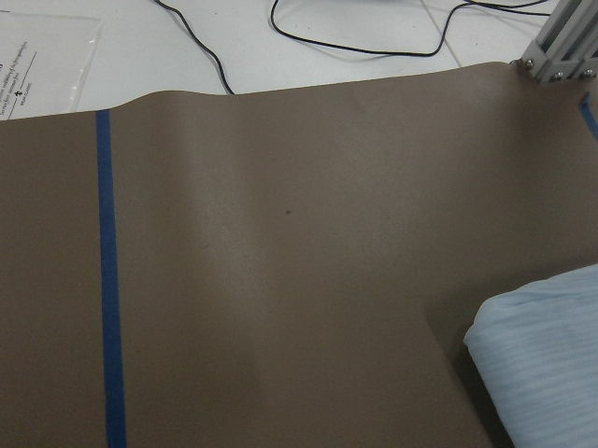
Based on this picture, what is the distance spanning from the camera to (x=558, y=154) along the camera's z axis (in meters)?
0.35

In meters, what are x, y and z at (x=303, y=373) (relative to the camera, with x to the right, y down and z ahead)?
(0.002, 0.085, 0.252)

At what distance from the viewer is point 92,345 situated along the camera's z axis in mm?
249

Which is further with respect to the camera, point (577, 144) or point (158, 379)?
point (577, 144)

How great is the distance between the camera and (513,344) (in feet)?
0.88

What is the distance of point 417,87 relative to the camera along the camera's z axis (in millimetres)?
377

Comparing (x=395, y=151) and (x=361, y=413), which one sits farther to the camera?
(x=395, y=151)

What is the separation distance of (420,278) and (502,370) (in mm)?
72

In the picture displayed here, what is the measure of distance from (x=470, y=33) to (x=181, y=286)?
0.54 metres

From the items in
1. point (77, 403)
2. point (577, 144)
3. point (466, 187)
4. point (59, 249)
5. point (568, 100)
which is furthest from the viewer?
point (568, 100)

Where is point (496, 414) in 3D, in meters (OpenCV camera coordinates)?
(0.114, 0.109, 0.251)

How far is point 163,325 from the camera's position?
0.846 ft

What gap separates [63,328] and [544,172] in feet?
1.17

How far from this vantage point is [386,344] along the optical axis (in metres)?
0.26

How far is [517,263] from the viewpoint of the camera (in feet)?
0.99

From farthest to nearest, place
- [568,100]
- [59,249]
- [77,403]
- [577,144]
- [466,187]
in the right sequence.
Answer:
[568,100]
[577,144]
[466,187]
[59,249]
[77,403]

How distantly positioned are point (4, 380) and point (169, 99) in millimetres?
221

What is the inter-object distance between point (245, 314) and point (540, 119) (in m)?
0.30

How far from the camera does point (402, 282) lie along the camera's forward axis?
0.29 m

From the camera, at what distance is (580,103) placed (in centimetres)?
38.4

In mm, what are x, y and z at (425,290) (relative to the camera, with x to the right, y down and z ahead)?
(83, 42, 285)

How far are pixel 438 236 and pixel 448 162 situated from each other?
68 millimetres

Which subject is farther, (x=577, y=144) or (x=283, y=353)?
(x=577, y=144)
